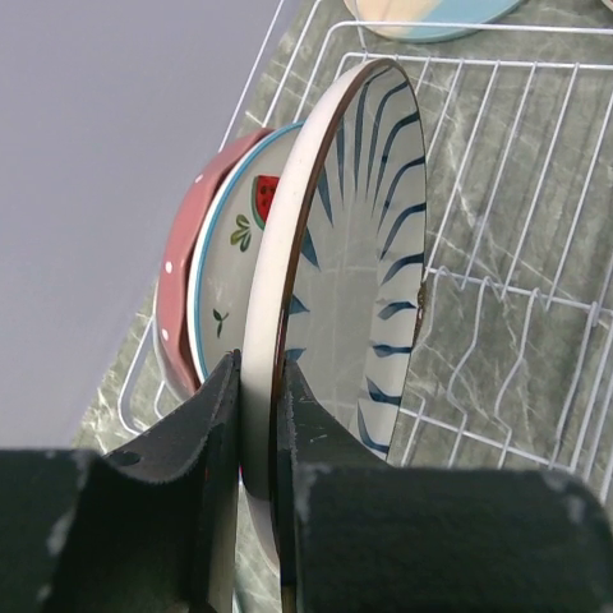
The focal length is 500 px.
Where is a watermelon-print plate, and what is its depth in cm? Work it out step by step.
Location: (233, 226)
Edges: (197, 374), (258, 144)
Span in the image = sqrt((258 - 197)^2 + (374 - 144)^2) = 238 px
Actual span: about 12.9 cm
Distance = focal length * actual span / span in the image = 500 * 12.9 / 238 = 27.1 cm
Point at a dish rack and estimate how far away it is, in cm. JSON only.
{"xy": [560, 275], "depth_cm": 37.7}
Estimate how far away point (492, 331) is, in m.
0.385
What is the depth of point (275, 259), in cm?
11.8
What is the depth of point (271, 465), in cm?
11.7
